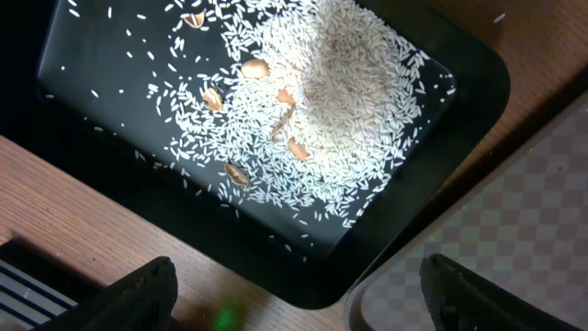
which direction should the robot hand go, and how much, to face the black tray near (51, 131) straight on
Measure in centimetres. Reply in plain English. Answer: 16.4 cm left and 0.5 cm up to line up with the black tray near (51, 131).
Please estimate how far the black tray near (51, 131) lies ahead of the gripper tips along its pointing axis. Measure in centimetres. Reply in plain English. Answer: Roughly 11.8 cm ahead of the tips.
